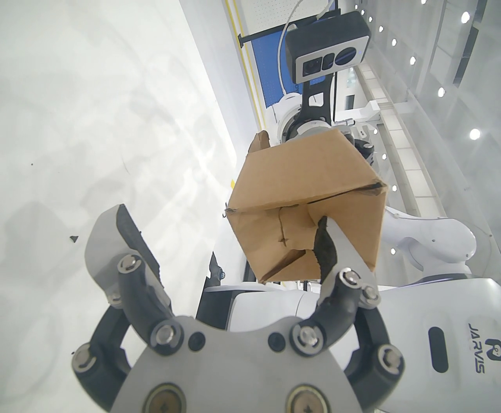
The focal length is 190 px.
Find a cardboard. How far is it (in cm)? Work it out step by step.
Location: (291, 184)
Opposite edges: (227, 207), (385, 203)
Span in the image = √((385 - 227)² + (207 - 203)²) = 158 px
Actual span ≈ 8.5 cm
Distance = focal length · actual span / span in the image = 190 · 8.5 / 158 = 10.2 cm
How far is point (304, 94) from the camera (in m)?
0.223
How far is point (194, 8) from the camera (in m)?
1.480
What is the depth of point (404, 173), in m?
4.490
